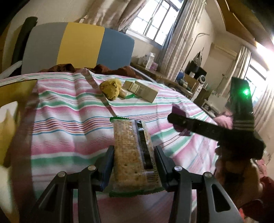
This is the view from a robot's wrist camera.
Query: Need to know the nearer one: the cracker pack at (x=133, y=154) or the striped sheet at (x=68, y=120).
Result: cracker pack
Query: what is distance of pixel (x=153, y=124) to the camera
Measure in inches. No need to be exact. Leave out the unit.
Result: 10
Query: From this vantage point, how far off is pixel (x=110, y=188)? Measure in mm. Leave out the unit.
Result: 104
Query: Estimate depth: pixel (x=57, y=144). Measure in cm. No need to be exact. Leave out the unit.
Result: 12
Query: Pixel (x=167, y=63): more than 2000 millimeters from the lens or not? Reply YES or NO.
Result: NO
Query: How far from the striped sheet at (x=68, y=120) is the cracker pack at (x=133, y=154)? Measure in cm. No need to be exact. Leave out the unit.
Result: 14
